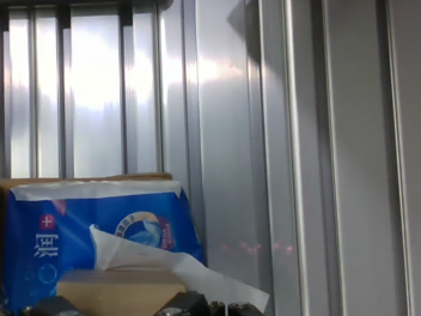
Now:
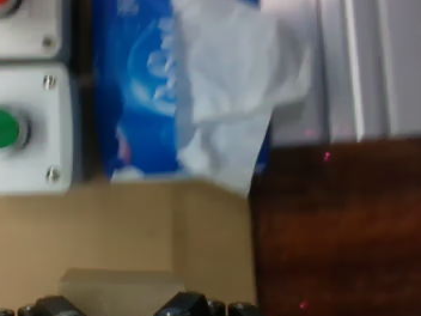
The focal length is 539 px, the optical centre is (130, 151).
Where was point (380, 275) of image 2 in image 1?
out of view
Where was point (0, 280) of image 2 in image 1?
out of view
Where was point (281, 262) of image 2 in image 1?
out of view
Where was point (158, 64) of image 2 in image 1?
out of view
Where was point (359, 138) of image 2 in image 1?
out of view
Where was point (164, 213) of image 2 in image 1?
out of view
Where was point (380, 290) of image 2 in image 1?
out of view
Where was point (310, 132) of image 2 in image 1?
out of view
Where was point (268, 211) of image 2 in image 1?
out of view
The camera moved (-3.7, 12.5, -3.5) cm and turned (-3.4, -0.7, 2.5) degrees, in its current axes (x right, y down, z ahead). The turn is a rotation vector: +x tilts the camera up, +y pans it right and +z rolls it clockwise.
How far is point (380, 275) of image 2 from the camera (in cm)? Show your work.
Match in image 1: out of view, so can't triangulate
Depth ≈ 35.4 cm
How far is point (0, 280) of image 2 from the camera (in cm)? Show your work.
Match in image 1: out of view, so can't triangulate
Depth ≈ 36.3 cm
